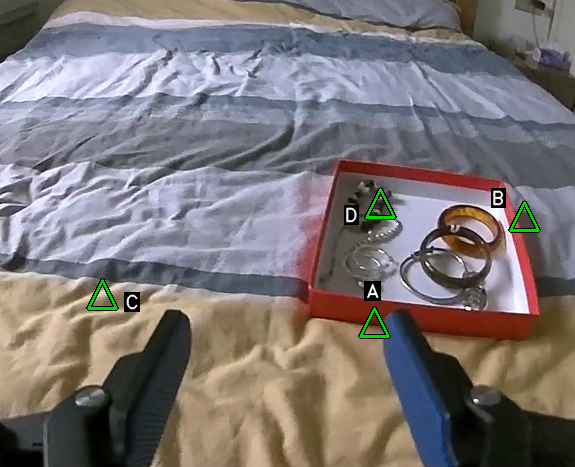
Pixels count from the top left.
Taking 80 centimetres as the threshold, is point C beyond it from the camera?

no

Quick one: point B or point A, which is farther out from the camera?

point B

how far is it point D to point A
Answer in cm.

17.1 centimetres

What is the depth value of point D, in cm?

46.1 centimetres

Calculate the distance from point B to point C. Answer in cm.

48.2 centimetres

